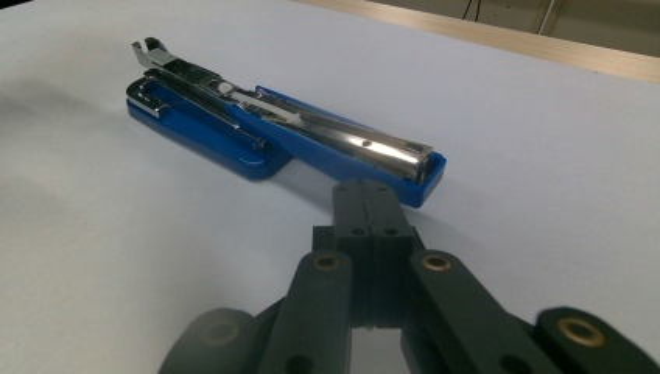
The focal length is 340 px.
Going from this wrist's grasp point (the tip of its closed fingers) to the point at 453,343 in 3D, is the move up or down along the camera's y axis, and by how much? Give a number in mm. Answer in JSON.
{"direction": "down", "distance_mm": 16}

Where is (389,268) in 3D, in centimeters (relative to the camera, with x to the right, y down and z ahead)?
(1.3, 1.8, 7.2)

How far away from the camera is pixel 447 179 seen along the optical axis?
177 mm

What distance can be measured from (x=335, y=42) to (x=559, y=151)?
19.6 cm

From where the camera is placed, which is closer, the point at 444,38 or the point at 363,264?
the point at 363,264

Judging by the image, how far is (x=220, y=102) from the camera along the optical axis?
18.7 cm

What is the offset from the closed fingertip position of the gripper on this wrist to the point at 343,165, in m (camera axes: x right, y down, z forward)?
(-0.003, -0.015, 0.035)

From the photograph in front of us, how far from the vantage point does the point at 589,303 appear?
128 millimetres

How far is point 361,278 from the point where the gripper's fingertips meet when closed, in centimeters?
4.1

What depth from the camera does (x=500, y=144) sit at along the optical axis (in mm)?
194

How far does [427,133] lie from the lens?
0.669 feet

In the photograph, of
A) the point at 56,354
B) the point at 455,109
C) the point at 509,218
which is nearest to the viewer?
the point at 56,354

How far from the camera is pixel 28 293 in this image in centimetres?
14.3

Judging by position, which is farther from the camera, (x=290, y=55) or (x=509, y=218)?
(x=290, y=55)

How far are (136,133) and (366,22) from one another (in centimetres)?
22.8

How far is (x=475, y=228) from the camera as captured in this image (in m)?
0.15

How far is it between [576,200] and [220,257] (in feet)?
0.56

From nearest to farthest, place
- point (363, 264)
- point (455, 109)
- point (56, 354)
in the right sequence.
point (363, 264) < point (56, 354) < point (455, 109)

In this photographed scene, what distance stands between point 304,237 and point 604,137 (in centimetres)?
18.2

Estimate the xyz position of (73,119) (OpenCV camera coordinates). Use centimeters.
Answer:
(-17.7, -4.6, 23.2)

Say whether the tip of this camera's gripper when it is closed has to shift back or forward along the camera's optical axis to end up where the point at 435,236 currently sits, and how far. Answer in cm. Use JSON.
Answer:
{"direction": "forward", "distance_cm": 4.1}

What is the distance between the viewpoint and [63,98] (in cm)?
25.2

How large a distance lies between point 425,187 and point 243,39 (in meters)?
0.25

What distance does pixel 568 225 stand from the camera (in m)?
0.15

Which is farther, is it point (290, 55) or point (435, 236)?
point (290, 55)

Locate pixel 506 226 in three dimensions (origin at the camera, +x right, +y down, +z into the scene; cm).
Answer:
(8.1, 1.9, 15.5)

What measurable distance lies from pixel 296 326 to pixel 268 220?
115mm
